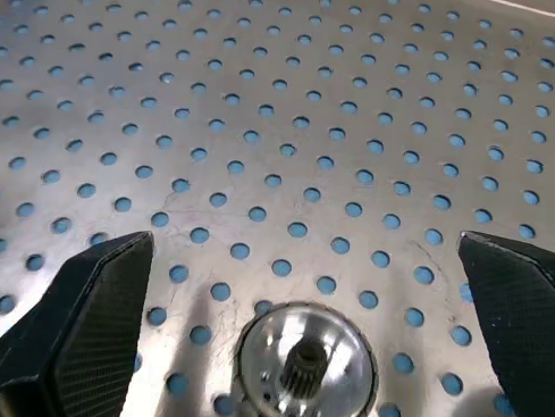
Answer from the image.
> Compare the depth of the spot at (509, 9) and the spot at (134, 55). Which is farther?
the spot at (509, 9)
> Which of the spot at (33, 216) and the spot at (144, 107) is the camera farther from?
the spot at (144, 107)
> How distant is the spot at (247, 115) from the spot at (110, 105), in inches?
2.2 in
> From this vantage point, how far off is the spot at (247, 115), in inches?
7.1 in
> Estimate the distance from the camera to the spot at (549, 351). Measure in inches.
2.9 in
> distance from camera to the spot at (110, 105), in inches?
7.0 in
